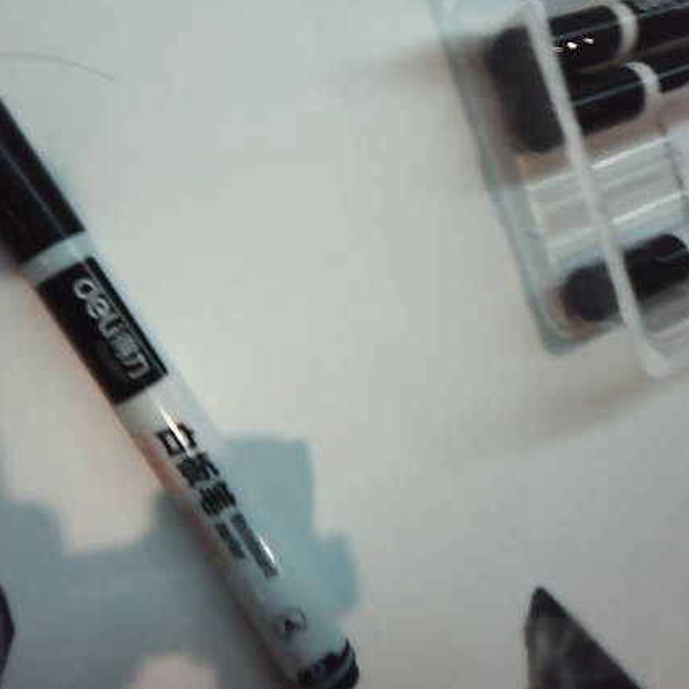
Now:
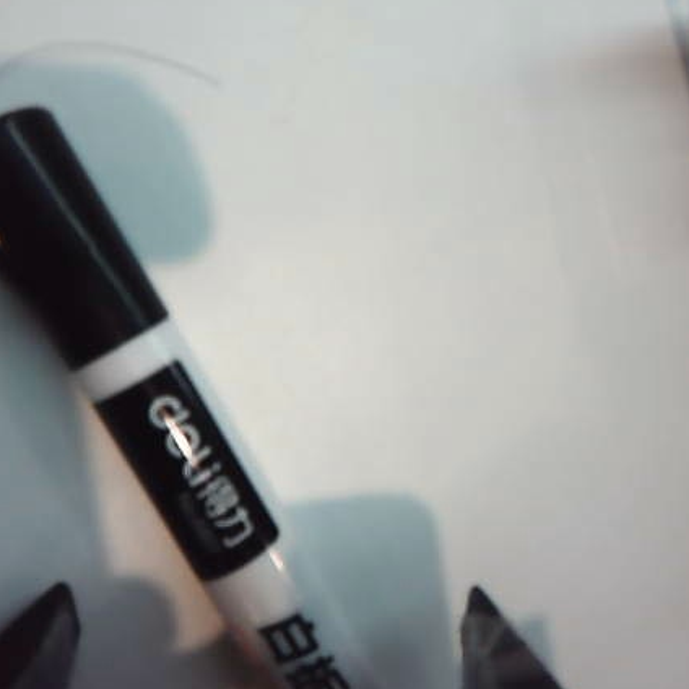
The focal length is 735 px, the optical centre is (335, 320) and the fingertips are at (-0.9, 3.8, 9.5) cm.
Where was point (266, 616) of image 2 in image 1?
[160, 424]
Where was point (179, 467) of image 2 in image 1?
[96, 324]
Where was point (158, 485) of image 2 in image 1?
[80, 338]
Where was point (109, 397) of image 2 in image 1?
[44, 282]
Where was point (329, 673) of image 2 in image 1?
[205, 463]
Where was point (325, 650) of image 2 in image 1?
[202, 448]
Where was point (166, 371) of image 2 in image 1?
[83, 264]
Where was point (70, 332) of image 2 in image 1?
[16, 238]
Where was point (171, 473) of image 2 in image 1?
[90, 329]
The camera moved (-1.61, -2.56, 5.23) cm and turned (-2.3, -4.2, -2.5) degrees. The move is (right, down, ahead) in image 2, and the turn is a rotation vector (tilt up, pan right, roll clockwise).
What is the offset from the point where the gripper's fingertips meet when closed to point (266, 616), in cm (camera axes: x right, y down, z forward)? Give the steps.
In image 1: (160, 424)
Lens distortion: small
With the camera's turn undone = (160, 424) rotated by (2.3, 4.2, 2.5) degrees = (213, 386)
Disparity in y = 386 - 616 = -230 px
Pixels from centre = 386 - 320 = 66 px
Depth = (focal length · move down - pixels from centre · move ahead) / disparity = (735 · (-2.56) - 66 · 5.23) / (-230) = (-1881.6 - 345.18) / (-230) = -2226.78 / (-230) = 9.7 cm
Right of the camera = (x - centre x) · depth / focal length = (266 - 335) · 9.7 / 735 = -0.9 cm
Down from the camera = (y - centre y) · depth / focal length = (616 - 320) · 9.7 / 735 = 3.9 cm
Offset = (right, down, depth) - fingertips = (-0.9, 3.9, 9.7) - (-0.9, 3.8, 9.5) = (0.0, 0.1, 0.2) cm
Would closing now pinch that exact spot? yes
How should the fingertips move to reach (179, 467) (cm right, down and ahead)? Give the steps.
In image 1: (96, 324)
Lens distortion: small
With the camera's turn undone = (96, 324) rotated by (2.3, 4.2, 2.5) degrees = (155, 286)
Disparity in y = 286 - 467 = -181 px
Pixels from centre = 286 - 320 = -34 px
Depth = (focal length · move down - pixels from centre · move ahead) / disparity = (735 · (-2.56) - (-34) · 5.23) / (-181) = (-1881.6 - (-177.82)) / (-181) = -1703.78 / (-181) = 9.4 cm
Right of the camera = (x - centre x) · depth / focal length = (179 - 335) · 9.4 / 735 = -2.0 cm
Down from the camera = (y - centre y) · depth / focal length = (467 - 320) · 9.4 / 735 = 1.9 cm
Offset = (right, down, depth) - fingertips = (-2.0, 1.9, 9.4) - (-0.9, 3.8, 9.5) = (-1.1, -1.9, -0.1) cm
Would closing now pinch that exact spot? maybe
